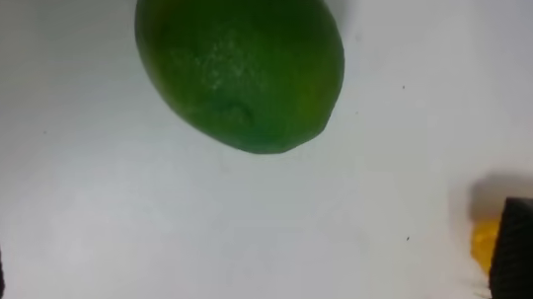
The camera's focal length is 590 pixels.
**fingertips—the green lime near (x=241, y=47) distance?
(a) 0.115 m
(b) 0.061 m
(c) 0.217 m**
b

